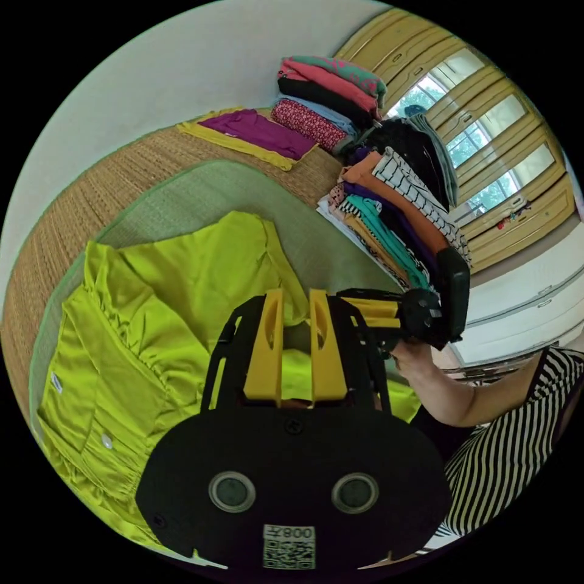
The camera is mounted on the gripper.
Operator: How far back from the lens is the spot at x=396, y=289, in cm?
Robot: 45.2
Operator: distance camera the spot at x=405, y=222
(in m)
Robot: 0.352
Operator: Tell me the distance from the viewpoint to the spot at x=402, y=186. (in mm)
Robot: 297
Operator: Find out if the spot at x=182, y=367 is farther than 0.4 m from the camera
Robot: No.
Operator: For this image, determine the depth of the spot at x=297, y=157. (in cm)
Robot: 44.5
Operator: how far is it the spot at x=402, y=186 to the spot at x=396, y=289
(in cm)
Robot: 28.3
